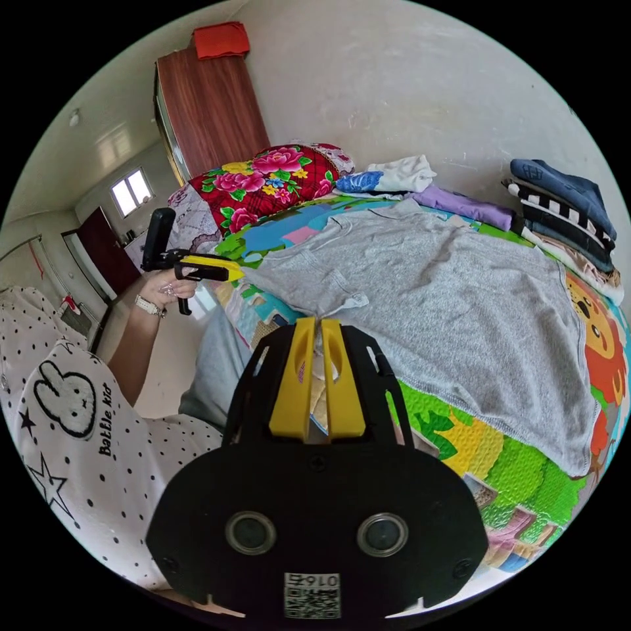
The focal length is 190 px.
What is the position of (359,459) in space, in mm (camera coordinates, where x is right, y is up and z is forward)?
(13, -41, 45)

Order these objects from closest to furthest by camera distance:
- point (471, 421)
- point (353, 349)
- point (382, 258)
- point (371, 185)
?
point (353, 349) < point (471, 421) < point (382, 258) < point (371, 185)

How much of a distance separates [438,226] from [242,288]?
56.7 cm

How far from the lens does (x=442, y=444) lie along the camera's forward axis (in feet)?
0.499

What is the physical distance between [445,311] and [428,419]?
15.3cm

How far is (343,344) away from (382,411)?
0.136 ft

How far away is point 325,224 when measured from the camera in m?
0.598

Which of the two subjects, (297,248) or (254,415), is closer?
(254,415)

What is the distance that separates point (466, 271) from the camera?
0.916 ft

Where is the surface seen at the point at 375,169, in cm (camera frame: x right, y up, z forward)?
(33.6, 87.1, 82.3)

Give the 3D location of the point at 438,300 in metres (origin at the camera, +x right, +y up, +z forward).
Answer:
(0.188, 0.033, 0.251)

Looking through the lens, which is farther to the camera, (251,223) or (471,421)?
(251,223)

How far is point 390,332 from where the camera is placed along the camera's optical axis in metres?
0.238

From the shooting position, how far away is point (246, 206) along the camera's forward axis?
72.6cm

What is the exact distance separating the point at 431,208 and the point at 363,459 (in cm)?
82.9

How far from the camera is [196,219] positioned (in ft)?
2.176

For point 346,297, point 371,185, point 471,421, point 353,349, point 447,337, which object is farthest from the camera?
point 371,185

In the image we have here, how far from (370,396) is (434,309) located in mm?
234

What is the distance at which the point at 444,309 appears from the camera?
0.237m

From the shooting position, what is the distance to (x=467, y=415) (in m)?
0.159

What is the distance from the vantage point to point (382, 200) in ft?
2.330

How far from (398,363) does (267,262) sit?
402 millimetres
